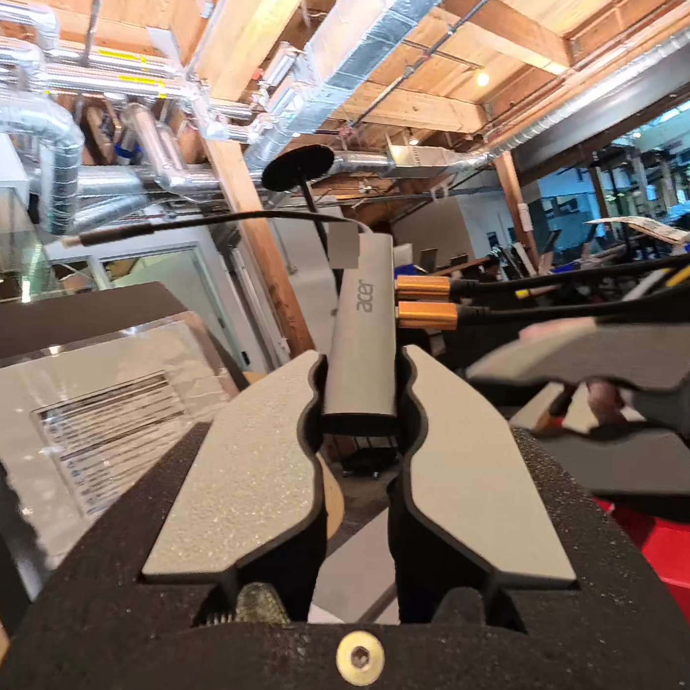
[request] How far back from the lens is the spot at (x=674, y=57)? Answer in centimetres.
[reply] 476.6 cm
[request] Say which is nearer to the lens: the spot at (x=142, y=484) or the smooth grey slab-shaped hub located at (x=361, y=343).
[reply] the spot at (x=142, y=484)
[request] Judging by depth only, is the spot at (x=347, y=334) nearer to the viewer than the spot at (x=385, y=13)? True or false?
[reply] true
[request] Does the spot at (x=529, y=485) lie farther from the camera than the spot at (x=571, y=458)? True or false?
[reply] false
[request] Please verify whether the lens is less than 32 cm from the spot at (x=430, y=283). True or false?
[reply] true
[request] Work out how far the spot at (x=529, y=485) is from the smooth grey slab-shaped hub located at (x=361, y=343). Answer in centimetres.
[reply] 6.8 cm
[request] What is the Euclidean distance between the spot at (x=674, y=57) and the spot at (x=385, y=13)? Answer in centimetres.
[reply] 458.9 cm
